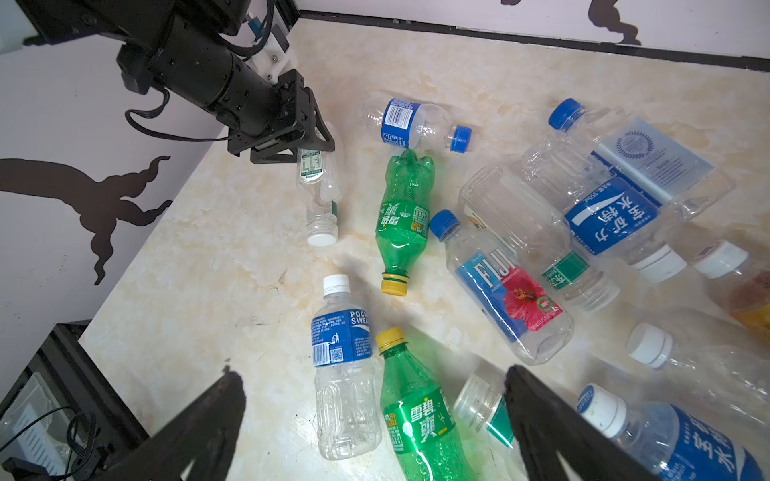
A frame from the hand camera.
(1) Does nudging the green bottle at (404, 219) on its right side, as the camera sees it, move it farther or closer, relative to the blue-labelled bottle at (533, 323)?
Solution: farther
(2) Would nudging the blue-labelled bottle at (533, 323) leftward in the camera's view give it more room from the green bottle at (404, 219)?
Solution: no
